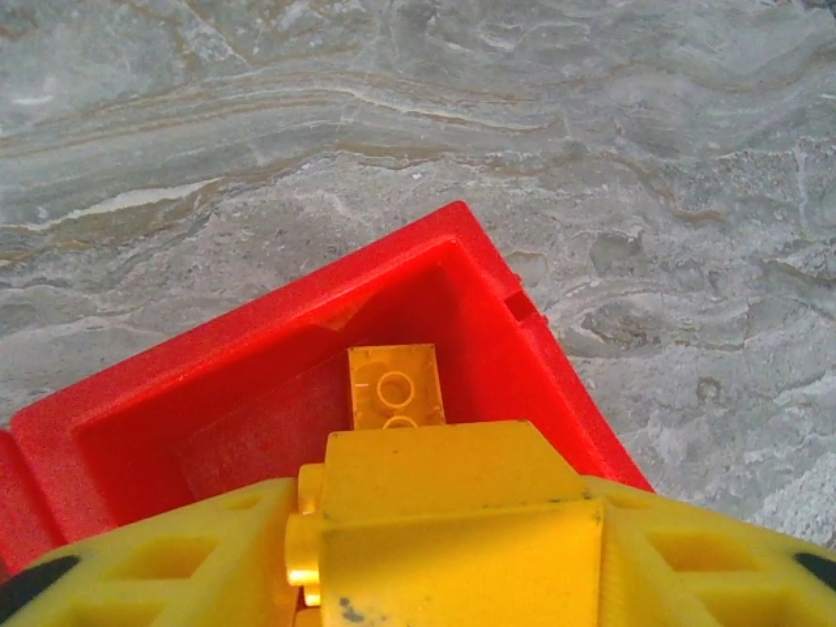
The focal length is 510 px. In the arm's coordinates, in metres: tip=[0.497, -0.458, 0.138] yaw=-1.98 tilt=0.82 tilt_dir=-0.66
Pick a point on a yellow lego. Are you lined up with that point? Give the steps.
Yellow lego: pixel (396, 391)
Spot straight below the gripper: (431, 507)
Offset right in the picture ~ 0.008 m, after correcting for the viewing angle (in raw pixels, the point is left of the landing spot)
Offset up in the picture ~ 0.036 m
Picture right, in the arm's axes = (cos(yaw), sin(yaw)) = (cos(-1.98), sin(-1.98)) = (-0.398, -0.917)
Picture up, in the arm's axes = (-sin(yaw), cos(yaw)) = (0.917, -0.398)
Move = offset right * picture right + offset up * picture up = 0.008 * (-0.398, -0.917) + 0.036 * (0.917, -0.398) = (0.030, -0.022) m
New position = tip + move = (0.497, -0.458) + (0.030, -0.022) = (0.527, -0.480) m
Length of the move = sqrt(0.030**2 + (-0.022)**2) = 0.037 m
Lined up (within 0.02 m)? 0.037 >= 0.02, so no
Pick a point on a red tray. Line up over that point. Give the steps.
Red tray: pixel (207, 443)
Spot straight below the gripper: (431, 507)
Offset right in the picture ~ -0.055 m
Offset up in the picture ~ 0.019 m
Picture right, in the arm's axes = (cos(yaw), sin(yaw)) = (cos(-1.98), sin(-1.98)) = (-0.398, -0.917)
Picture up, in the arm's axes = (-sin(yaw), cos(yaw)) = (0.917, -0.398)
Move = offset right * picture right + offset up * picture up = -0.055 * (-0.398, -0.917) + 0.019 * (0.917, -0.398) = (0.039, 0.043) m
New position = tip + move = (0.497, -0.458) + (0.039, 0.043) = (0.536, -0.415) m
Length of the move = sqrt(0.039**2 + 0.043**2) = 0.058 m
Lined up before the move (within 0.02 m)? 0.058 >= 0.02, so no
